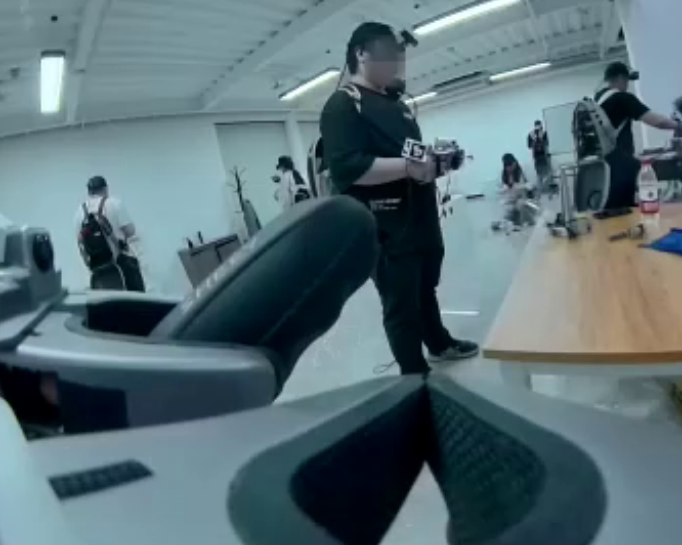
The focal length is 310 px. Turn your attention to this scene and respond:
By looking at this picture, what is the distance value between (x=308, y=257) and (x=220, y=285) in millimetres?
43

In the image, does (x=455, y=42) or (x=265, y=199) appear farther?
(x=265, y=199)

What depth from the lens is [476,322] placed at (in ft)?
6.74

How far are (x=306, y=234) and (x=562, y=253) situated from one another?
900 mm

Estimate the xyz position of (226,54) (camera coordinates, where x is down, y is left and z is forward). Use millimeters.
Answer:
(-2554, 1528, 3243)

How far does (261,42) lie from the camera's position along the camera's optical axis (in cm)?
311.1

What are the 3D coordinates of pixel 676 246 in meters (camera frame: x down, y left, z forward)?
(-0.033, -0.850, 0.504)

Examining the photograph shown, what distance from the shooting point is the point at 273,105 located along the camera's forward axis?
4921 mm

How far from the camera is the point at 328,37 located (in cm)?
319.8

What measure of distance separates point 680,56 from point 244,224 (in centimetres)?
621.0

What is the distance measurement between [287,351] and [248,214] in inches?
194.87

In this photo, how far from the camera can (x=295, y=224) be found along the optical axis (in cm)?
15.3

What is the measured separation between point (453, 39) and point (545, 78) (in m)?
1.89

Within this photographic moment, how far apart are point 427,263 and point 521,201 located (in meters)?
3.08

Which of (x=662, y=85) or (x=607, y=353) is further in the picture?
(x=662, y=85)

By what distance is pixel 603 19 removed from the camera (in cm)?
253.9

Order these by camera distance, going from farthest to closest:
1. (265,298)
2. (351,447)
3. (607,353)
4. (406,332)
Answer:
(406,332)
(607,353)
(265,298)
(351,447)

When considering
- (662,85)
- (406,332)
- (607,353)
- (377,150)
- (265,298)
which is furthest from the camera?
(662,85)

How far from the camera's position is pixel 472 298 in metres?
2.42

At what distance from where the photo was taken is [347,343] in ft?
7.59

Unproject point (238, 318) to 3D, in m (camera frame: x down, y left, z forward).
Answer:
(0.021, 0.045, 0.140)

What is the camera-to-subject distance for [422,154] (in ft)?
3.45

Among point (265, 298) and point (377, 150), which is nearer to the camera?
point (265, 298)
